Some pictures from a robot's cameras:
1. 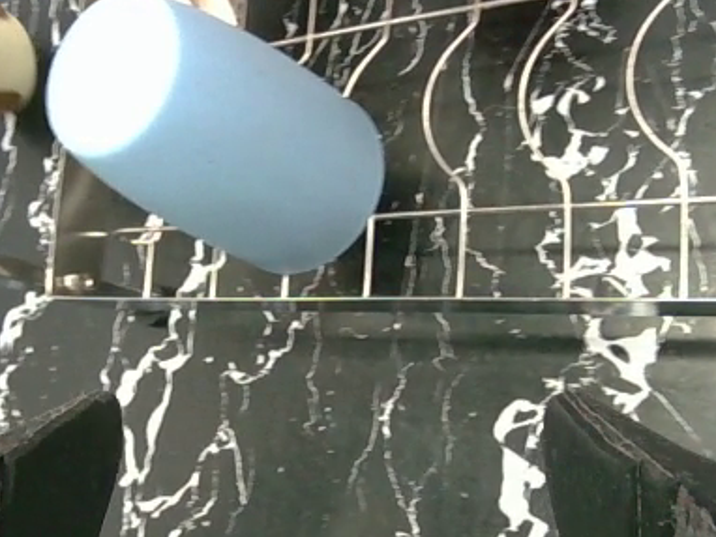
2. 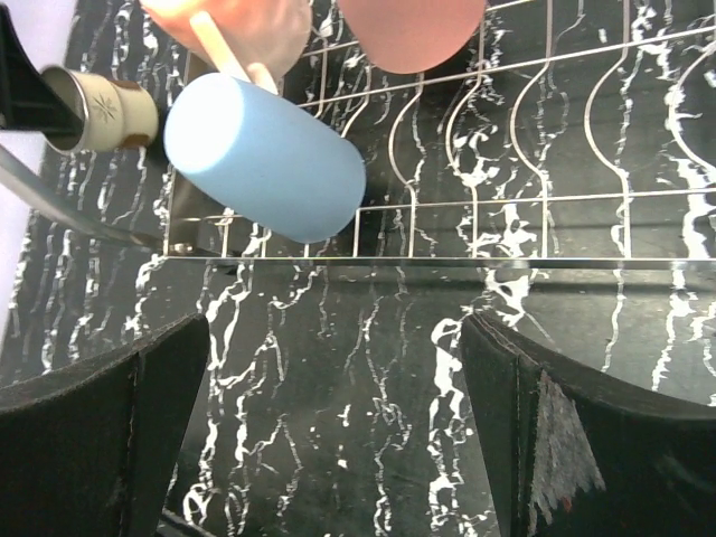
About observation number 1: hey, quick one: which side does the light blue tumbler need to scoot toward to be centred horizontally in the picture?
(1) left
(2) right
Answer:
2
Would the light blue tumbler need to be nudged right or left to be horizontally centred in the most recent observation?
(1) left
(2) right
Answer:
2
